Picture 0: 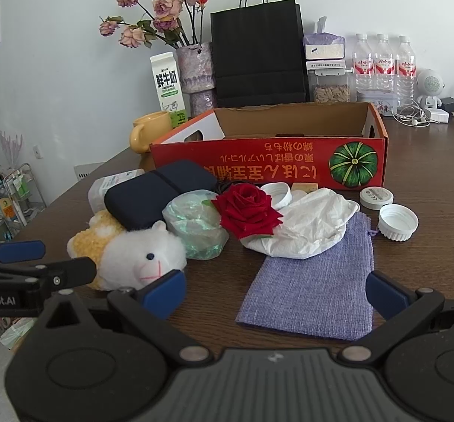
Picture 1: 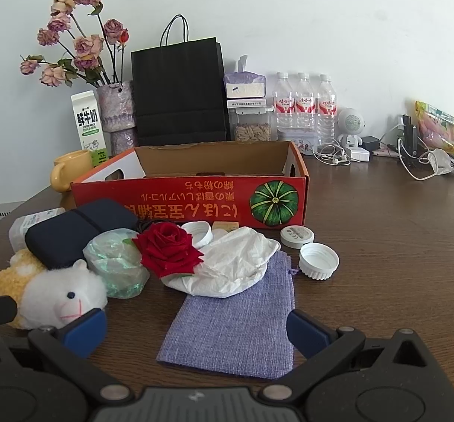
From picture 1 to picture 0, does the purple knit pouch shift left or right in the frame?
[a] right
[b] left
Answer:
a
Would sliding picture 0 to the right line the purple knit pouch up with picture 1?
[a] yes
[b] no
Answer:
b
